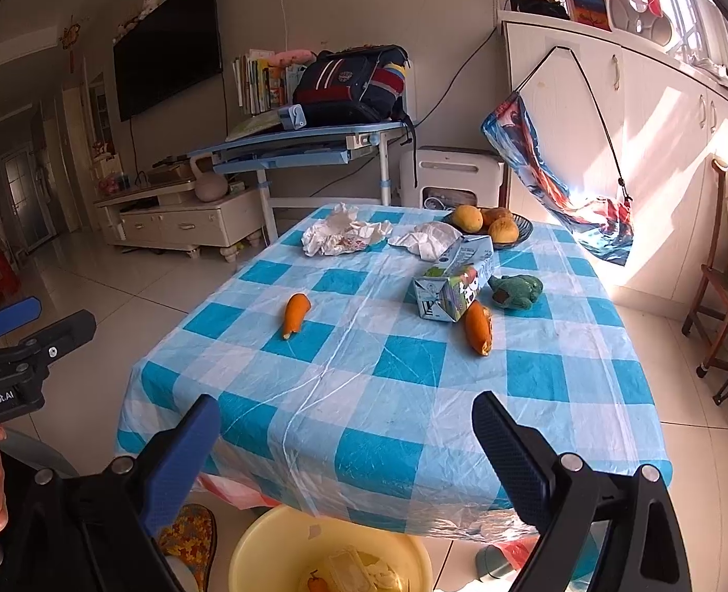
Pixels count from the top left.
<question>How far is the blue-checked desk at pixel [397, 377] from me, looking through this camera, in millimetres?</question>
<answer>249 mm.</answer>
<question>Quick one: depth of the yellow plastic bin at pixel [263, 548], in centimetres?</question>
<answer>28.6 cm.</answer>
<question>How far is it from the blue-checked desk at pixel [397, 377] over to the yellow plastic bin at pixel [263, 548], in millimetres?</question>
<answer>285 mm.</answer>
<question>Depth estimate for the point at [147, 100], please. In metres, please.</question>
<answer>1.494 m.</answer>
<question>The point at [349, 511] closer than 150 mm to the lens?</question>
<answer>No.</answer>
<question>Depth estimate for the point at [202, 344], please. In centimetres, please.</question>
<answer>29.2 cm.</answer>
